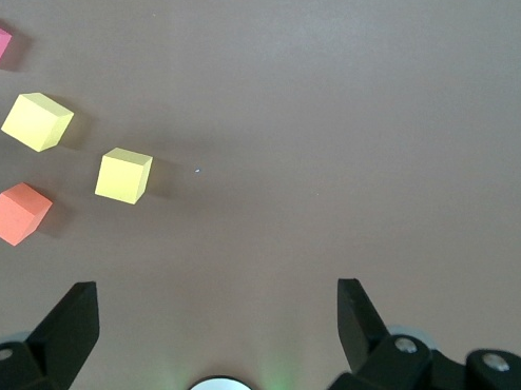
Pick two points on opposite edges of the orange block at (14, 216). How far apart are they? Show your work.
Actual size ≈ 8.3 cm
Edges: (1, 236), (33, 188)
Size in pixels = √((33 - 1)² + (236 - 188)²) = 58 px
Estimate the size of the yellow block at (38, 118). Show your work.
Actual size ≈ 7.3 cm
Edges: (25, 143), (49, 99)
Size in pixels = √((49 - 25)² + (143 - 99)²) = 50 px
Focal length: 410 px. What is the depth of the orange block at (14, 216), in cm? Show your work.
Depth = focal length × actual size / size in pixels = 410 × 8.3 / 58 = 58.7 cm
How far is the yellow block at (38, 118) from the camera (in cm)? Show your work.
Depth = focal length × actual size / size in pixels = 410 × 7.3 / 50 = 59.9 cm
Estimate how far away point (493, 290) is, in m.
0.68
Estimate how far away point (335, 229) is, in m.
0.67
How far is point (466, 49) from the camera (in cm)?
61.5
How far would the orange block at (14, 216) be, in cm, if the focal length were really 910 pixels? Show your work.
Depth = focal length × actual size / size in pixels = 910 × 8.3 / 58 = 130.2 cm
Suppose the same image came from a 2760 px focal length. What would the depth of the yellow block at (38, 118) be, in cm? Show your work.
Depth = focal length × actual size / size in pixels = 2760 × 7.3 / 50 = 403.0 cm
